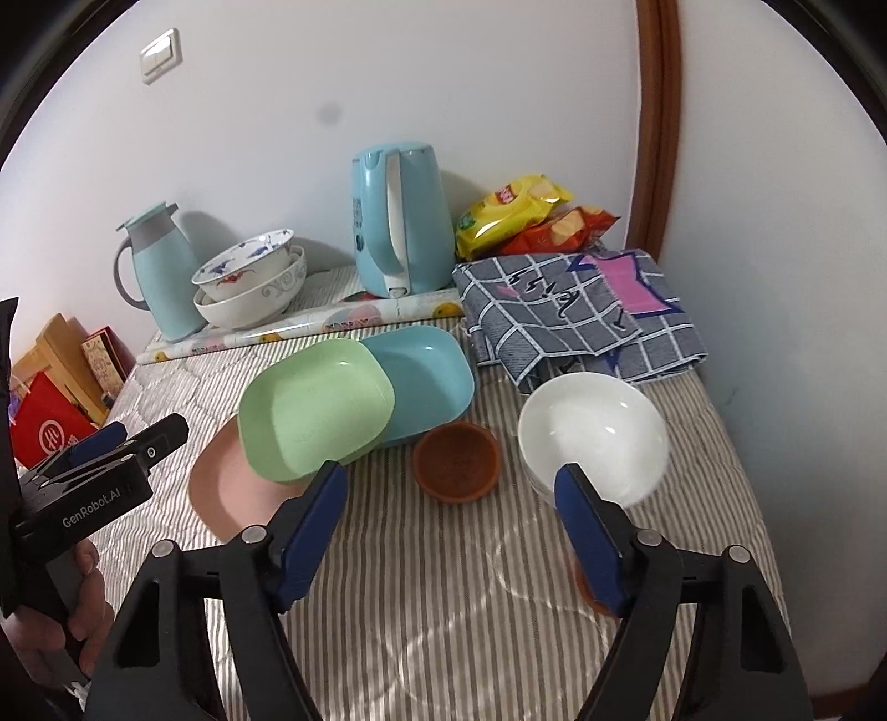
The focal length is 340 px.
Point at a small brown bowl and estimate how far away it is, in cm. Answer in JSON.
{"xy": [457, 461], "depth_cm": 28.6}
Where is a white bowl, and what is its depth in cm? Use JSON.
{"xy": [596, 421], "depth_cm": 28.0}
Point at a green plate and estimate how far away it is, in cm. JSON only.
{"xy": [325, 404], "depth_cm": 31.1}
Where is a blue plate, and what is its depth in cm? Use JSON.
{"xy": [423, 361], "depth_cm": 37.3}
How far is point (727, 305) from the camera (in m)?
0.377
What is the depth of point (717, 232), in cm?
36.1
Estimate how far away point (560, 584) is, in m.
0.217
